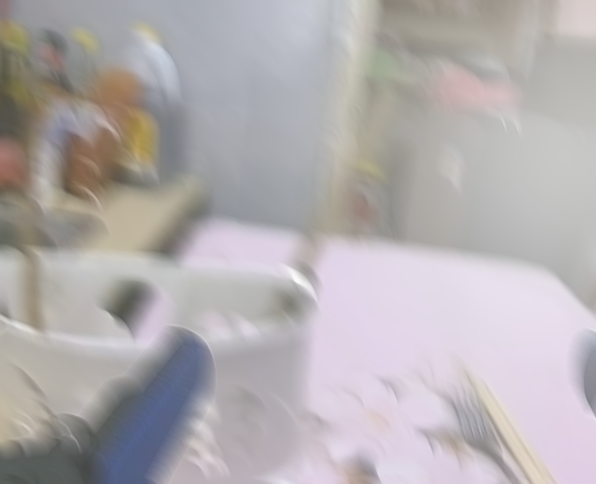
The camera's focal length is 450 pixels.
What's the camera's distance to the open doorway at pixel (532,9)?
159.9 centimeters.
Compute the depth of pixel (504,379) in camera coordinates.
33.9 centimeters.
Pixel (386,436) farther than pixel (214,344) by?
10.7 centimeters.
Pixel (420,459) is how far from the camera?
26.2 centimeters.
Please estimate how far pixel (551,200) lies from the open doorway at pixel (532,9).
107.1 centimeters.
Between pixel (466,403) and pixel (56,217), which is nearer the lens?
Pixel (466,403).
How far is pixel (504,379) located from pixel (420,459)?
12.5 centimeters.
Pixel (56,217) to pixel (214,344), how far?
50.0 centimeters.
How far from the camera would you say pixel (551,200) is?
114.1 centimeters.
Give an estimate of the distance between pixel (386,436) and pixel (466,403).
7.7 centimeters.
